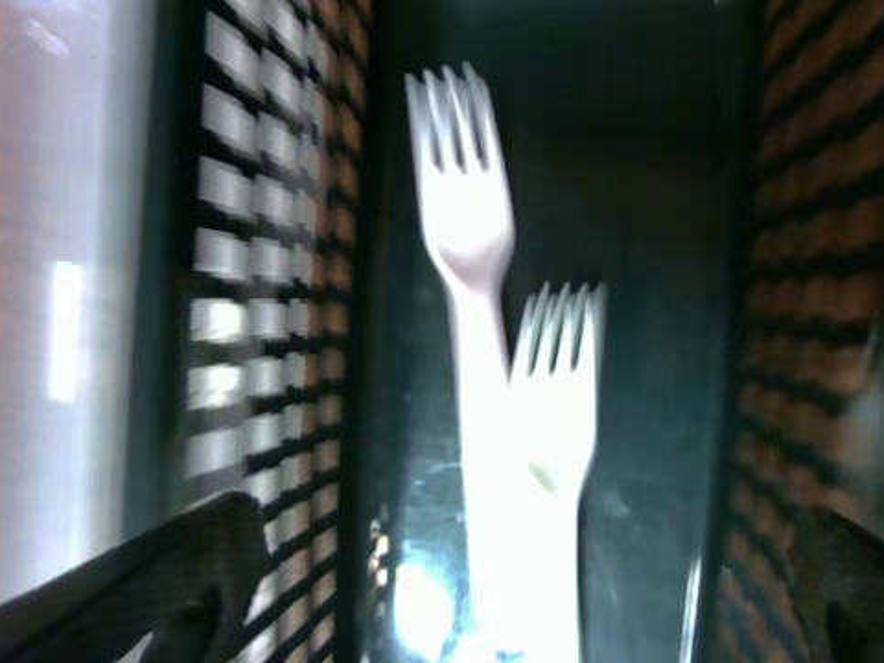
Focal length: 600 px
How far is the white fork at <558, 343> from my fingertips?
Approximately 82 mm.

